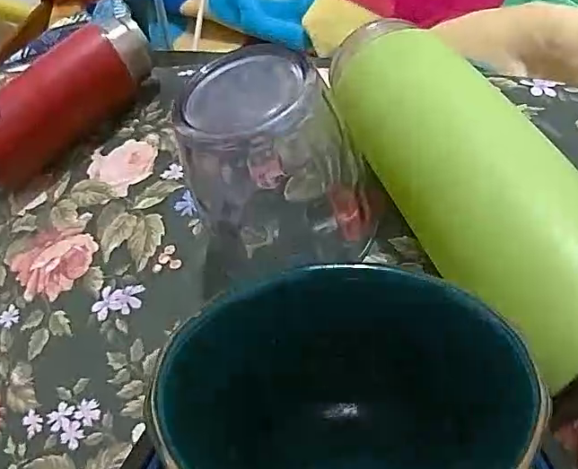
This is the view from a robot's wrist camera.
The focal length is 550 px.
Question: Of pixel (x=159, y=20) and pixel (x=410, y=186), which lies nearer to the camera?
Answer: Pixel (x=410, y=186).

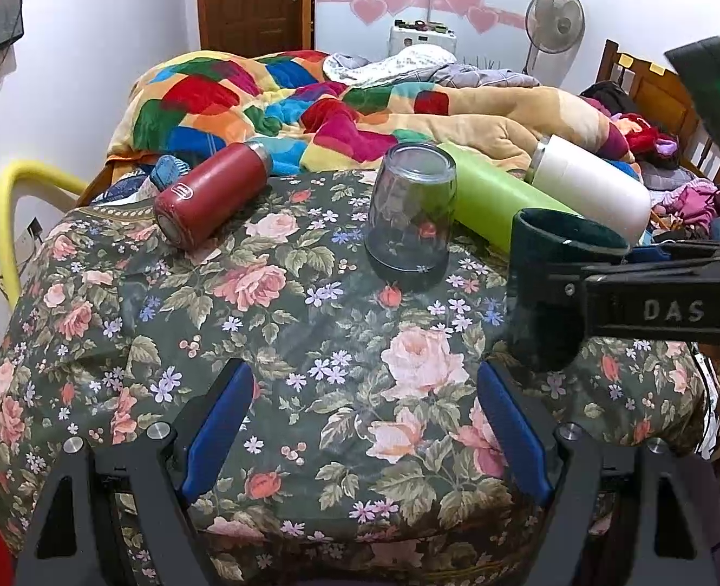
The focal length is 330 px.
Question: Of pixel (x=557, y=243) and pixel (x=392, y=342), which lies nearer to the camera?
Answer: Pixel (x=557, y=243).

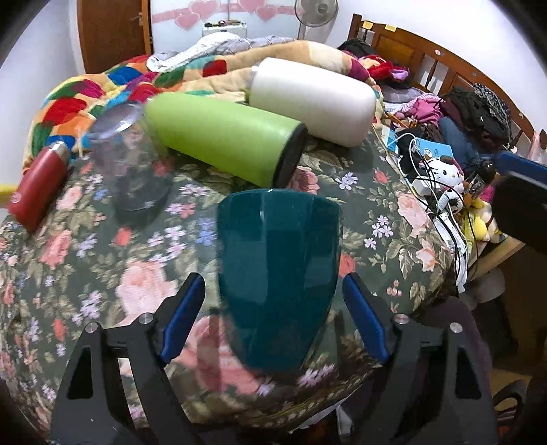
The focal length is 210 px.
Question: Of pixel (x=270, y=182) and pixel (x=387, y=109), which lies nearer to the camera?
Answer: Pixel (x=270, y=182).

